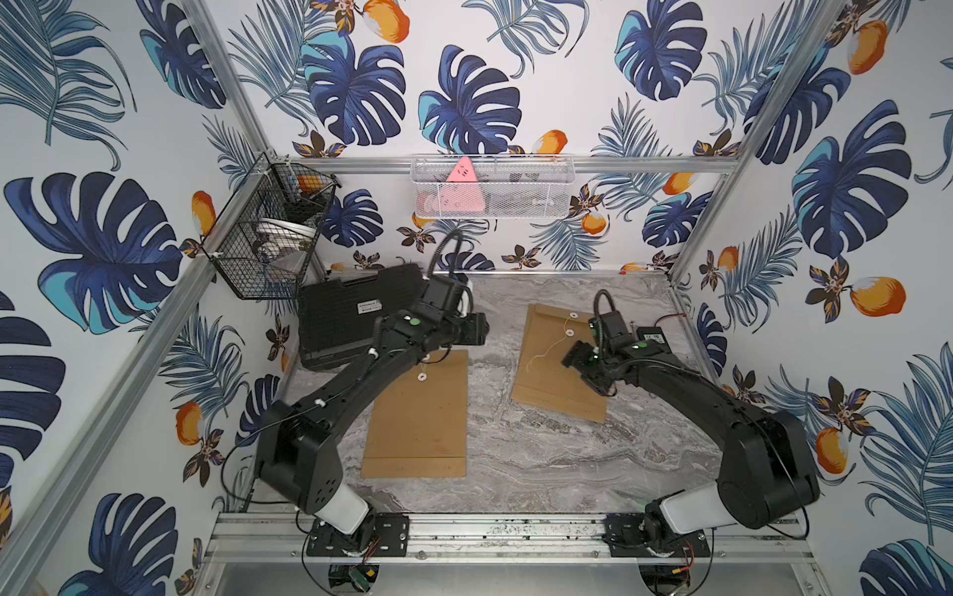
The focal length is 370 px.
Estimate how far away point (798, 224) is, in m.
0.79
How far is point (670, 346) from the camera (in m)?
1.03
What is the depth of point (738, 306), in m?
0.97
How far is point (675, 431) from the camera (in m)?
0.91
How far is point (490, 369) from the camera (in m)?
1.02
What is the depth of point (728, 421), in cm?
47.2
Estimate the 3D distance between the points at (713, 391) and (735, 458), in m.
0.10
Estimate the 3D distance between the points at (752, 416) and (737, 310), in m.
0.62
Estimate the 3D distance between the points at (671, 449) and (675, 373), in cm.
41.7
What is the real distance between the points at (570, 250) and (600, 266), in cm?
14.6
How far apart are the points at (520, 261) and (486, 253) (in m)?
0.12
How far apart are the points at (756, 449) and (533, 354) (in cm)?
63.4
